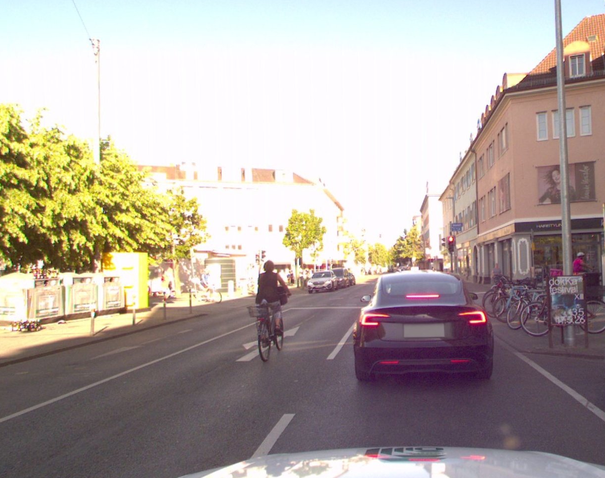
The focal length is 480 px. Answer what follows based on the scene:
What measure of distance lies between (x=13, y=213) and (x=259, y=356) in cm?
1178

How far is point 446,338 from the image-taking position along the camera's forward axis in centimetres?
547

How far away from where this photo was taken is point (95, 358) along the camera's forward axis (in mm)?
10512

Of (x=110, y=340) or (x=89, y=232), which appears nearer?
(x=110, y=340)

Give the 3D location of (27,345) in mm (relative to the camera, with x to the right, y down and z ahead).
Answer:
(-6243, 2534, 12825)

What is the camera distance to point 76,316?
1817cm

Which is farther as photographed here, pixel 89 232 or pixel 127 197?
pixel 127 197

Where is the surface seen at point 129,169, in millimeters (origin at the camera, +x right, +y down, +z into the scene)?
(-6726, -2759, 21904)

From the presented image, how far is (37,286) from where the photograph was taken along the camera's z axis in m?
16.4

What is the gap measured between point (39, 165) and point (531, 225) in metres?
22.1

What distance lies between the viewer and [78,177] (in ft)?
65.6

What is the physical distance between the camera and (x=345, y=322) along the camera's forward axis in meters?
13.6

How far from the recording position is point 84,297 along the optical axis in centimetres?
1830

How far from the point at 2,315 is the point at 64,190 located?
4.73 metres

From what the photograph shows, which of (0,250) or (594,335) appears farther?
(0,250)

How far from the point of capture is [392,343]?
5687 mm

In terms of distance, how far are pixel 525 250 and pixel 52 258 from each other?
2186 cm

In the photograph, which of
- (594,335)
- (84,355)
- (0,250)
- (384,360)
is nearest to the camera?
(384,360)

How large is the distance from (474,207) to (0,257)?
110 feet

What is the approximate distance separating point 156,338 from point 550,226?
20.8 metres

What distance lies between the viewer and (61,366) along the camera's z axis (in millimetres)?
9934

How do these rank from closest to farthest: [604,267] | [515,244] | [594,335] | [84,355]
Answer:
[594,335] < [84,355] < [604,267] < [515,244]

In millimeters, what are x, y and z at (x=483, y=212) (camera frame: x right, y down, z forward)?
(14447, -2077, 36083)
